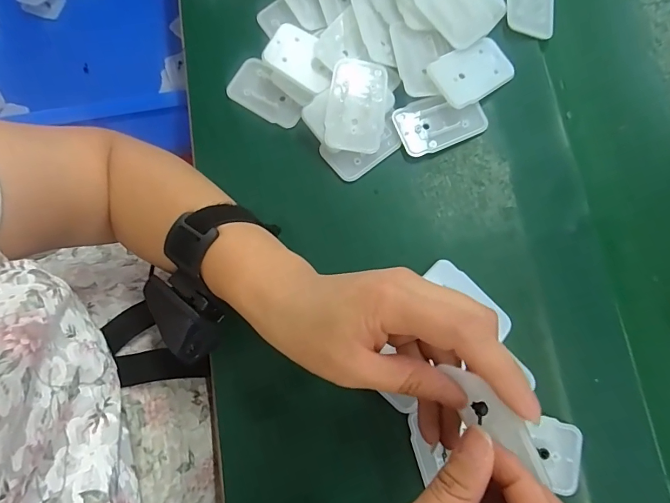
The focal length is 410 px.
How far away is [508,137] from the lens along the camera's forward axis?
323 mm

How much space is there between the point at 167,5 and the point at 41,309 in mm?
651

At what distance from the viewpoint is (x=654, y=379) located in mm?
298

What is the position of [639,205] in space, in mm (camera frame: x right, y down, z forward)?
(231, -35, 313)

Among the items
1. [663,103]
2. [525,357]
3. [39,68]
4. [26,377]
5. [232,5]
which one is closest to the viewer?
[26,377]

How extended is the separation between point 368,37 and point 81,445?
1.117ft

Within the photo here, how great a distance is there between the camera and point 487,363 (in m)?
0.167

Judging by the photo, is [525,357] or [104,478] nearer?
[104,478]

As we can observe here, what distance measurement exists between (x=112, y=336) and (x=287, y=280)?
0.586 feet

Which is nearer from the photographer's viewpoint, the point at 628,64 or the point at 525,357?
the point at 525,357

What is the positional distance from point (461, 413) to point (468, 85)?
24.5 centimetres

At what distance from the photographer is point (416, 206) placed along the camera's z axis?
1.061 ft

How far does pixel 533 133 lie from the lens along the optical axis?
0.321 metres

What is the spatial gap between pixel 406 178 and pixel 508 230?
87 mm

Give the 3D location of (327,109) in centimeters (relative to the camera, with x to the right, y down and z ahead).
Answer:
(-0.6, -10.9, 31.7)

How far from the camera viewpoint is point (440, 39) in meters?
0.327

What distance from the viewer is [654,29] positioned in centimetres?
34.0

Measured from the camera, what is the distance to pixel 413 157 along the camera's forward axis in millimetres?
328

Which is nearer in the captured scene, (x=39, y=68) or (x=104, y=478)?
(x=104, y=478)

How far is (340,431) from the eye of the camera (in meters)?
0.306

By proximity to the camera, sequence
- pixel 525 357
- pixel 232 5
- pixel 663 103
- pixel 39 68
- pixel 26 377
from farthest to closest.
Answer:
pixel 39 68 > pixel 232 5 > pixel 663 103 > pixel 525 357 > pixel 26 377

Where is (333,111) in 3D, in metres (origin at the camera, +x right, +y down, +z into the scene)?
(-0.001, -0.108, 0.318)

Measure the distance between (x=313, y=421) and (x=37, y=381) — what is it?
18.0 cm
